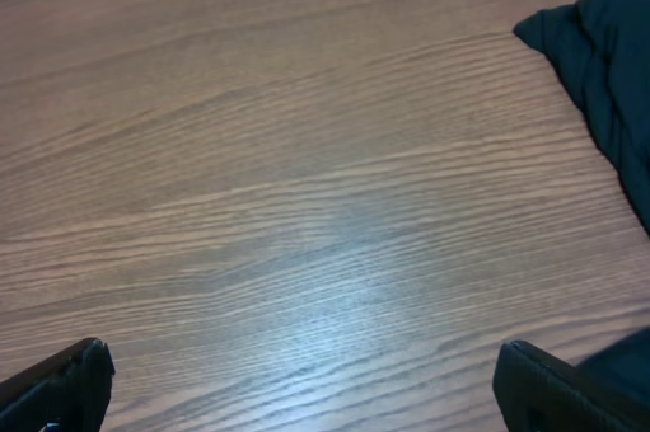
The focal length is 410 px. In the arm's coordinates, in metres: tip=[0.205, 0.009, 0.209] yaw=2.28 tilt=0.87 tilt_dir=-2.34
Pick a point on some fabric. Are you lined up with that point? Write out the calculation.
Fabric: at (625, 42)
Going straight down, the gripper lands at: (337, 390)
Offset right in the image ≈ 0.254 m
Offset up in the image ≈ 0.271 m
Image right, in the arm's axes = (cos(yaw), sin(yaw)) = (cos(2.28), sin(2.28)) = (-0.651, 0.759)
Image up, in the arm's axes = (-sin(yaw), cos(yaw)) = (-0.759, -0.651)
Move = offset right * image right + offset up * image up = 0.254 * (-0.651, 0.759) + 0.271 * (-0.759, -0.651) = (-0.371, 0.016) m
New position = tip + move = (0.205, 0.009) + (-0.371, 0.016) = (-0.166, 0.025) m
Length of the move = sqrt((-0.371)^2 + 0.016^2) = 0.371 m
Lined up (within 0.02 m)? 0.371 >= 0.02, so no
